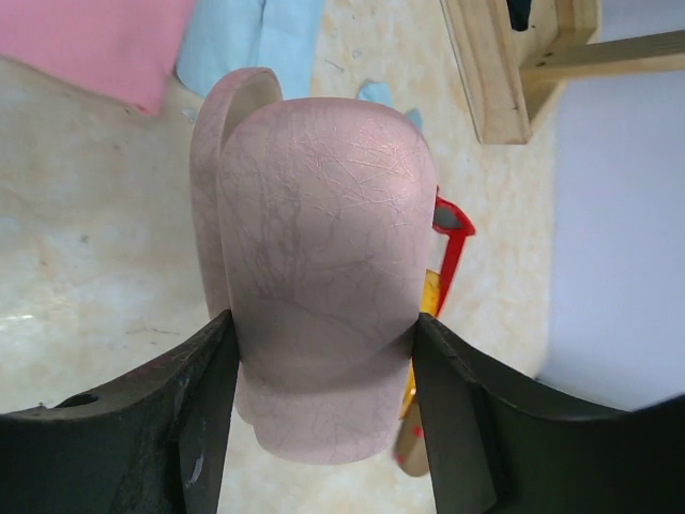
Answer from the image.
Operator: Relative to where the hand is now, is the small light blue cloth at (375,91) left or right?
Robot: Right
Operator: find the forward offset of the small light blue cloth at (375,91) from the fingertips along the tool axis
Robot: 24.0 cm
